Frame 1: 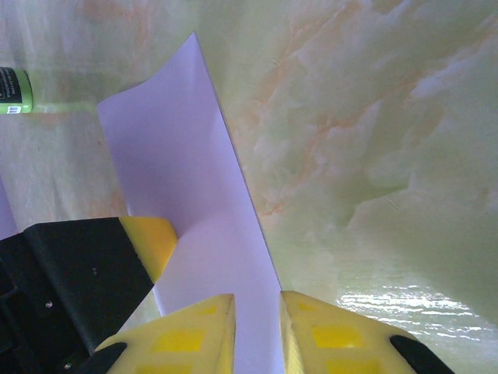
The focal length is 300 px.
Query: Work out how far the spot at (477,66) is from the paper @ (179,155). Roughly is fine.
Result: ~140 mm
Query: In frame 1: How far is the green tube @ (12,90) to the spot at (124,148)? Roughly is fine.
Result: ~216 mm
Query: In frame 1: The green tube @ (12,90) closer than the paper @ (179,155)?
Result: Nope
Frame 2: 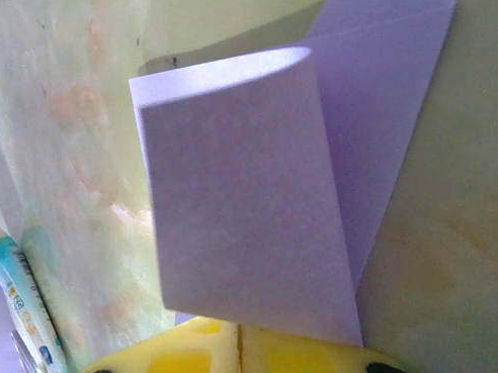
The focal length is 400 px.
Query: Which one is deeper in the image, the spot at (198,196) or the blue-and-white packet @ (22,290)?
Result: The blue-and-white packet @ (22,290)
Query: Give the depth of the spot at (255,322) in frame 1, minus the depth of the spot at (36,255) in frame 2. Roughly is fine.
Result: -130 mm
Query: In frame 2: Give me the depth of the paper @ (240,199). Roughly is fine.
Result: ~62 mm
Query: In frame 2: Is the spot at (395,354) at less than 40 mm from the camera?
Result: Nope
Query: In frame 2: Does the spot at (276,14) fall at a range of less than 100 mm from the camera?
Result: Yep
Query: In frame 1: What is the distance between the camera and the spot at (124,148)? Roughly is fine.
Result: ~216 mm
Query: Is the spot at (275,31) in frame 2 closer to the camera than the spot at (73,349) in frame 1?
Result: Yep
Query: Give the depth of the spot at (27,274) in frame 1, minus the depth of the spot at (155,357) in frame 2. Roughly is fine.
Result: 51 mm
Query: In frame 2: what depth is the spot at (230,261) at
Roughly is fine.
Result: ~66 mm
